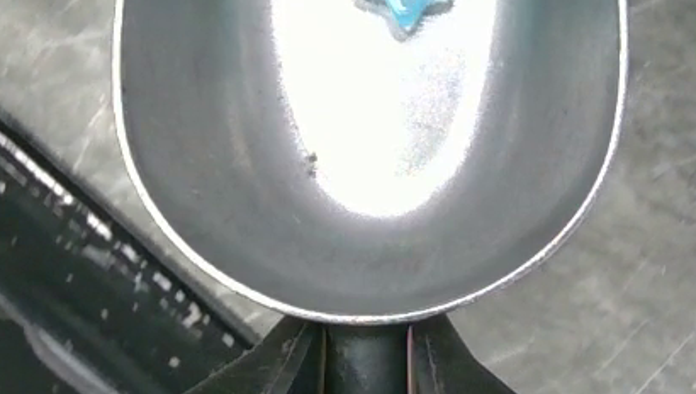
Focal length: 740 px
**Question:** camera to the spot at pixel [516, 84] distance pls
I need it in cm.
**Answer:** 14.6 cm.

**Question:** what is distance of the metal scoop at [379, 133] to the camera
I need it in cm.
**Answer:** 15.0 cm.

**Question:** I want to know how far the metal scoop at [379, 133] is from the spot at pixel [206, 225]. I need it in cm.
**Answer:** 4.2 cm.

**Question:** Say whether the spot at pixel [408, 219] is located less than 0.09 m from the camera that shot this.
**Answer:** No.

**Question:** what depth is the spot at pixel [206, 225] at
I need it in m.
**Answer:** 0.126 m.

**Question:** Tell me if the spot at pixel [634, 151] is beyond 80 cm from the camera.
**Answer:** No.

